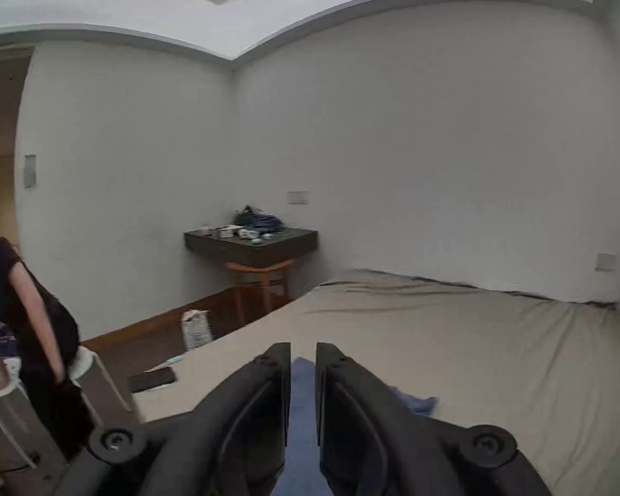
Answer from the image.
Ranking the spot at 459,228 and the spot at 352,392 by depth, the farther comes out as the spot at 459,228.
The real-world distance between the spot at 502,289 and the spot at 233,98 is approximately 2.71 m.
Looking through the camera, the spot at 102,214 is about 1.33 m away.
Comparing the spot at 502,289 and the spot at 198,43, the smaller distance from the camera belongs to the spot at 502,289.
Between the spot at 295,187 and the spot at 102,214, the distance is 1.48 m.
